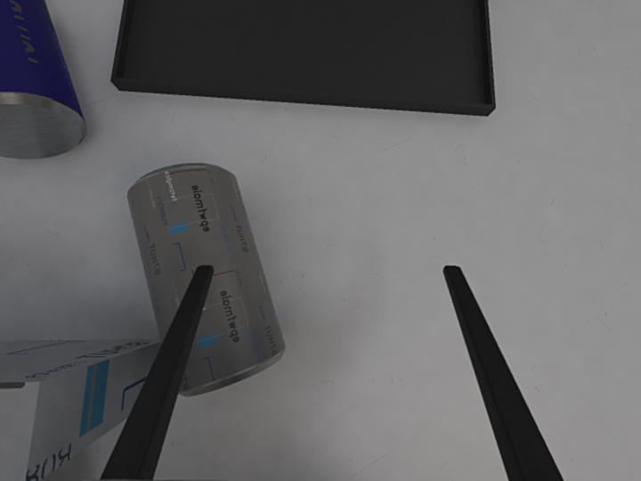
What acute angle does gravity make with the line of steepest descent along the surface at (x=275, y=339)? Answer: 23°
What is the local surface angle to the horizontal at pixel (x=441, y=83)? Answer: 0°
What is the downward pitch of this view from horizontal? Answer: 79°
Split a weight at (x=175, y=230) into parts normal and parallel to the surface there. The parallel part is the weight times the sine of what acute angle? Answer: 3°
